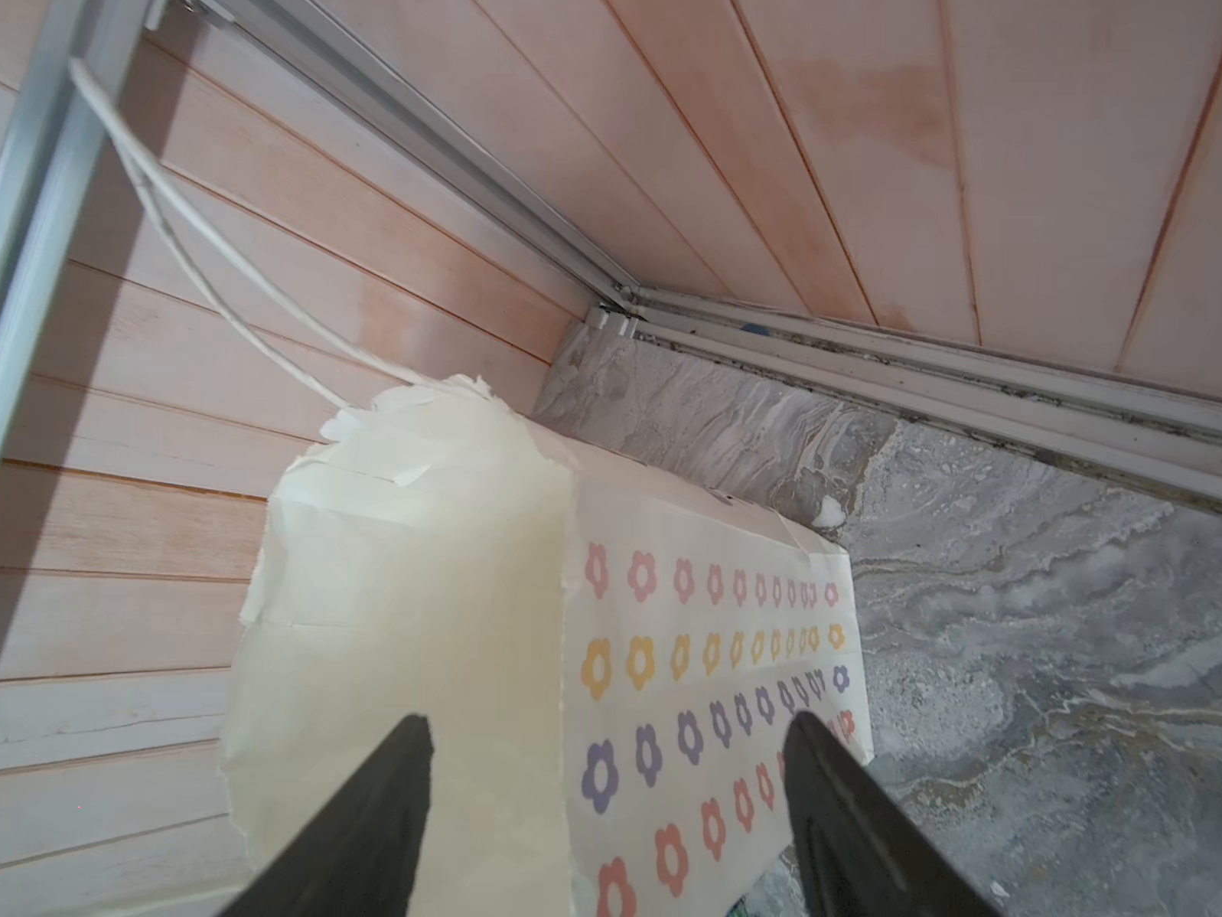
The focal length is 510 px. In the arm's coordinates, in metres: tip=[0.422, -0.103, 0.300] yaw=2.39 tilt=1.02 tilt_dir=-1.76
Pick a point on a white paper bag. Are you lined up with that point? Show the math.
White paper bag: pixel (577, 558)
Going straight down, the gripper lands at: (600, 741)
Error right in the picture ≈ -0.022 m
Error up in the picture ≈ 0.035 m
Picture right, in the arm's axes = (cos(yaw), sin(yaw)) = (cos(2.39), sin(2.39)) = (-0.731, 0.683)
Picture up, in the arm's axes = (-sin(yaw), cos(yaw)) = (-0.683, -0.731)
Move = error right · picture right + error up · picture up = -0.022 · (-0.731, 0.683) + 0.035 · (-0.683, -0.731) = (-0.008, -0.041) m
Goal = tip + move = (0.422, -0.103) + (-0.008, -0.041) = (0.414, -0.144) m
Length of the move = √((-0.008)² + (-0.041)²) = 0.042 m
Lined up (within 0.02 m)? 0.042 ≥ 0.02, so no
